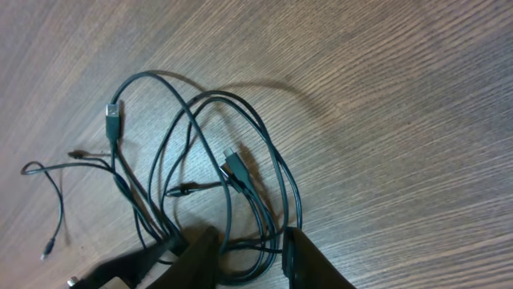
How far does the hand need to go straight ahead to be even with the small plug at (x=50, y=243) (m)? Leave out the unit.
0.222
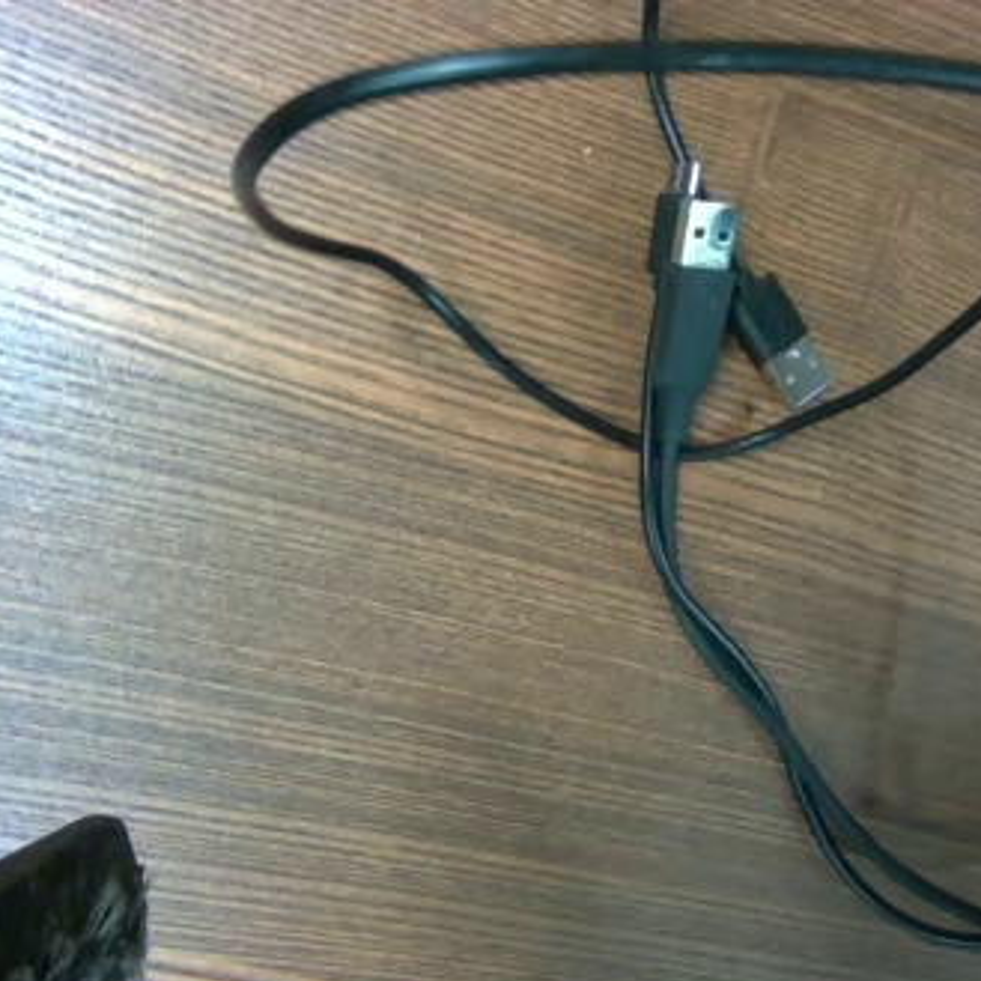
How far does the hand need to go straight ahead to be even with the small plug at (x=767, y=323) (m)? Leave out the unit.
0.140
